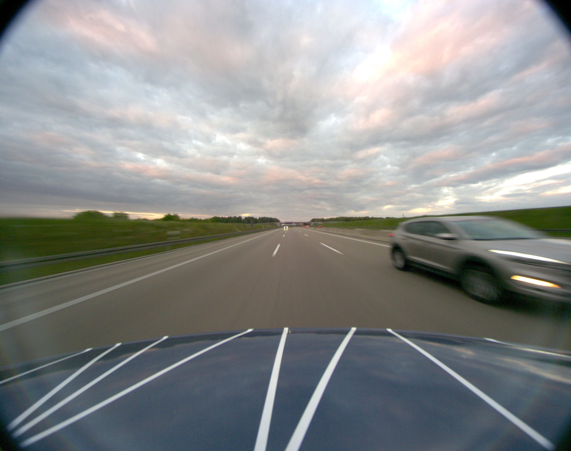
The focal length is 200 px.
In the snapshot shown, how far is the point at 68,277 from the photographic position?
7.32m

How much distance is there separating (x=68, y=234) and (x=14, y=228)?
1884 mm

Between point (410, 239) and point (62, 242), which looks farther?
point (62, 242)

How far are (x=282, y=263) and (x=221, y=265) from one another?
2.66 metres

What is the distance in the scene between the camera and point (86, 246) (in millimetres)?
11809

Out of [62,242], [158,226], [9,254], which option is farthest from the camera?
[158,226]

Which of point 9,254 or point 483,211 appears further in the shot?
point 483,211

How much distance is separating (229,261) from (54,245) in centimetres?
929

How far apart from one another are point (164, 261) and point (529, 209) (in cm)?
4409

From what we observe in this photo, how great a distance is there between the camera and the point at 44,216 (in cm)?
1240

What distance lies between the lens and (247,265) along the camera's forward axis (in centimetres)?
875

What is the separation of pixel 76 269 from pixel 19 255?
2.93 metres

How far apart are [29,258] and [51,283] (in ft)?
14.8

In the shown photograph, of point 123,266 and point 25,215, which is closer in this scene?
point 123,266

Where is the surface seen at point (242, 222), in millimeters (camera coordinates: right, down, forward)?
(-12285, -1490, 55370)

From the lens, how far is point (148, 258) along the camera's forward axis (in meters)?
11.4

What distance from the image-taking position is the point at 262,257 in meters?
10.5

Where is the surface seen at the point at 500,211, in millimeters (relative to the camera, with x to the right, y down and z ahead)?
(34200, -2639, 32087)

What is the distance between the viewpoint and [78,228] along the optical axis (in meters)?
12.4

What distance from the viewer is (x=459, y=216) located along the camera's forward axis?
125ft

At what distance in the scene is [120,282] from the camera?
6547mm

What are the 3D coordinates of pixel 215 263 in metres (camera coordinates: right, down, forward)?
(-3.31, 1.67, 9.30)

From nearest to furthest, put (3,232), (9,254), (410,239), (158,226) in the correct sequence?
(410,239) < (9,254) < (3,232) < (158,226)
